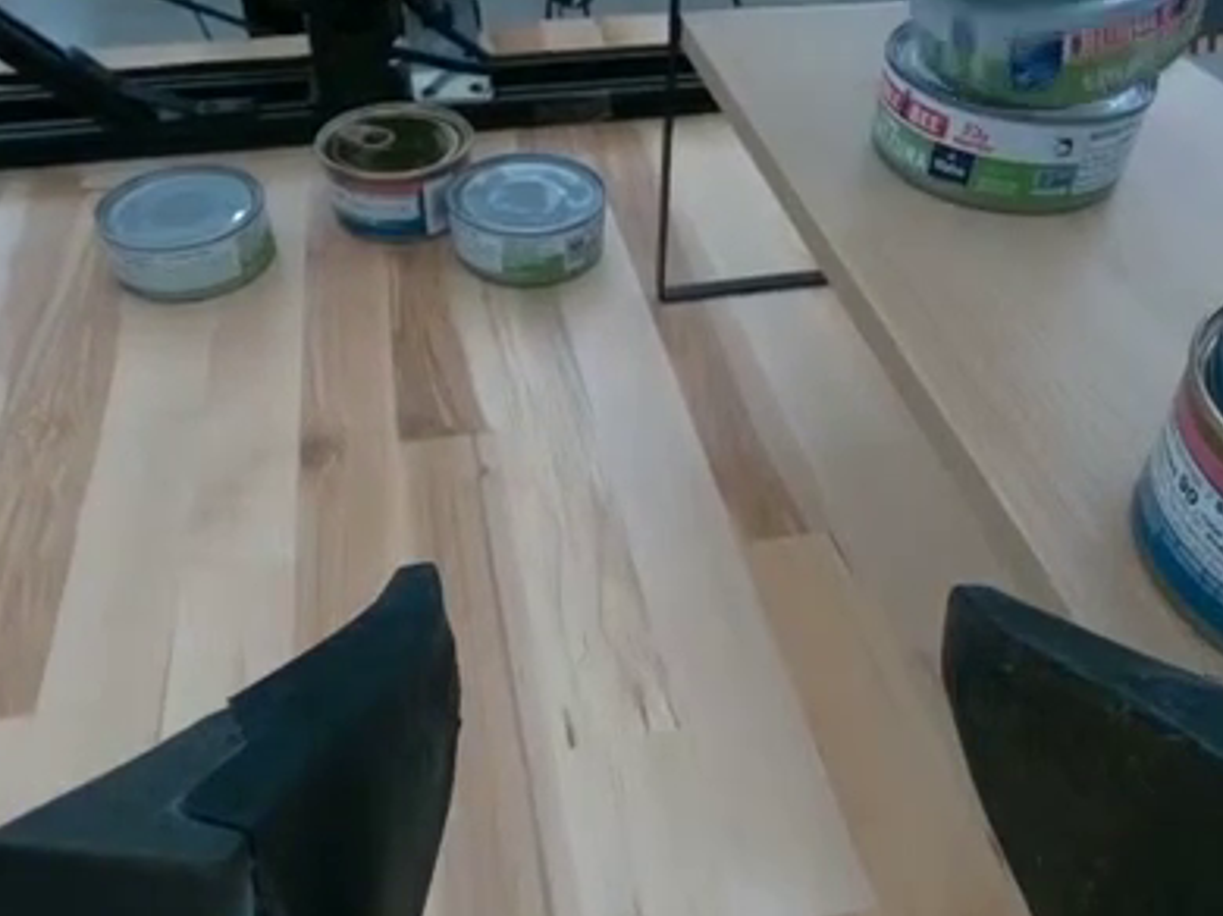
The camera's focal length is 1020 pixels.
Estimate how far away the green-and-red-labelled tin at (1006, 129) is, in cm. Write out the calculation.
Real size ≈ 7.8 cm
Edges: (879, 98), (1126, 158)
Apparent size = √((1126 − 879)² + (158 − 98)²) = 254 px
Depth = focal length × real size / apparent size = 1020 × 7.8 / 254 = 31.3 cm
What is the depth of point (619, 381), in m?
0.49
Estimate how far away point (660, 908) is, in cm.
30.7
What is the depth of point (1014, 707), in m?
0.09
